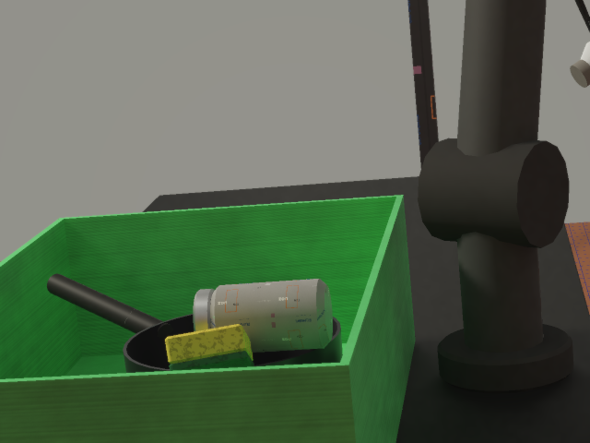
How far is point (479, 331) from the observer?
58.42 inches

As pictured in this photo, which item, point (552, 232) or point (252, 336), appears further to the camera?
point (552, 232)

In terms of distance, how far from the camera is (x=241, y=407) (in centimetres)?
106.1

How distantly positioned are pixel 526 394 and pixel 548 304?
322mm

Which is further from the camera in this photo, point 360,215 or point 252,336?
point 360,215

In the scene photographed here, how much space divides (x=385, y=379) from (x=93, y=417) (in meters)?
0.317

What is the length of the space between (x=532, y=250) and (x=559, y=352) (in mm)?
106

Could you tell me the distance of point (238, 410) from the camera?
1062 millimetres

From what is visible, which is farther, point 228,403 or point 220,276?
point 220,276

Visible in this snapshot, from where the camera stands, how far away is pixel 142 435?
1.076 metres

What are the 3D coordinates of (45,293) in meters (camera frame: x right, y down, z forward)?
(-0.274, 0.080, 1.596)

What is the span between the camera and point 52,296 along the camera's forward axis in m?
1.617

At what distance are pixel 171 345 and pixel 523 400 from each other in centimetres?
44.6

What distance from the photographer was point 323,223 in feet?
5.362

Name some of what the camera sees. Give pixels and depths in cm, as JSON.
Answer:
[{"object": "sponge", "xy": [210, 349], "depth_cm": 113.7}]

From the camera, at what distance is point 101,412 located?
42.39 inches

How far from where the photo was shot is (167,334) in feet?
4.585

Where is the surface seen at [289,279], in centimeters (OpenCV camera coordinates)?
(-0.7, 6.6, 165.4)
